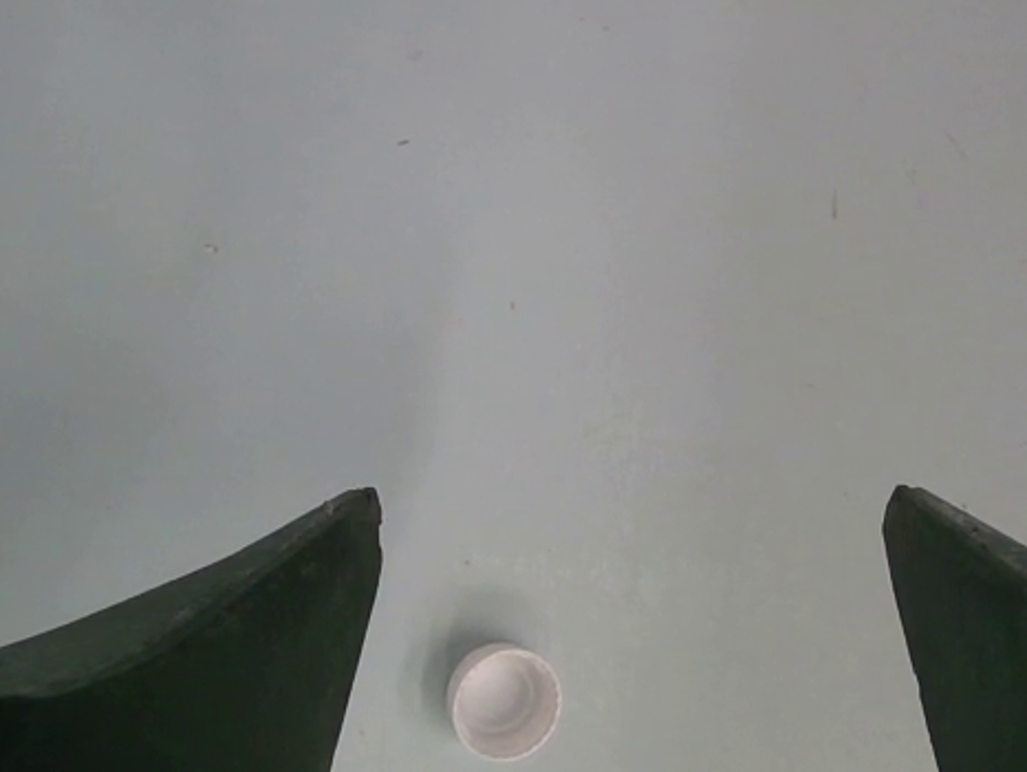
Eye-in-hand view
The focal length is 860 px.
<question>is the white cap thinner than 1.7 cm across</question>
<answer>no</answer>
